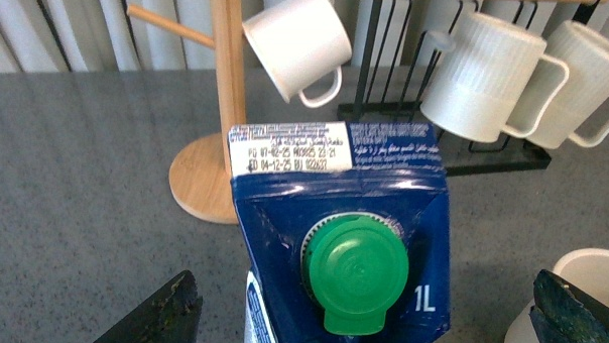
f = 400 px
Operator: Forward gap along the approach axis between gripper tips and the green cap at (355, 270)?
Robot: 0.008 metres
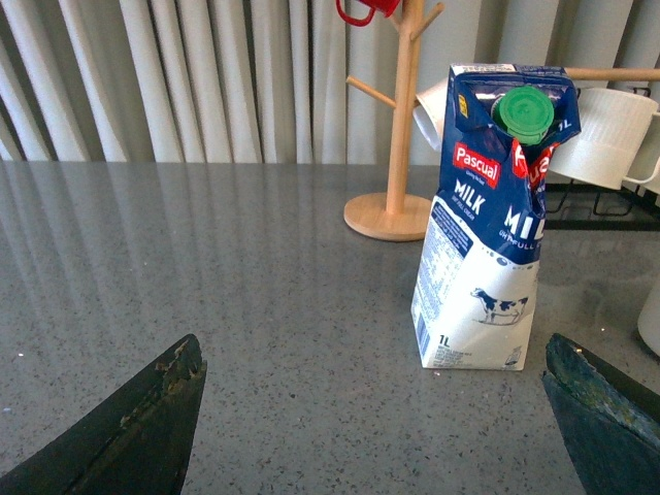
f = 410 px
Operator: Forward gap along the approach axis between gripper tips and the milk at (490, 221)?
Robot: 0.141 metres
